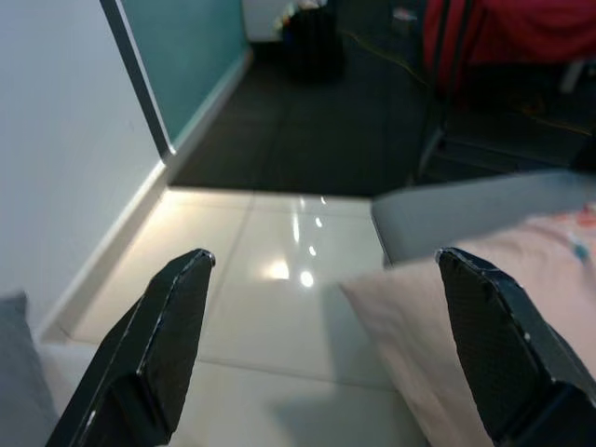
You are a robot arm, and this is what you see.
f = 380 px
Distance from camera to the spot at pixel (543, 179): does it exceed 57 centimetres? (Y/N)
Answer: Y
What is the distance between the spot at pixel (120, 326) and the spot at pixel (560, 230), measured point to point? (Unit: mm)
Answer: About 604 millimetres.
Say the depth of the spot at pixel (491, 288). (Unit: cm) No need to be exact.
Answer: About 8 centimetres from the camera.
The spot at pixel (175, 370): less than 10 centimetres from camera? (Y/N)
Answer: Y
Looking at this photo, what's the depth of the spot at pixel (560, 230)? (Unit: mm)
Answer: The camera is 530 millimetres from the spot at pixel (560, 230).
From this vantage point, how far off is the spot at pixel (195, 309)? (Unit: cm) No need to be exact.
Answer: 10 centimetres.
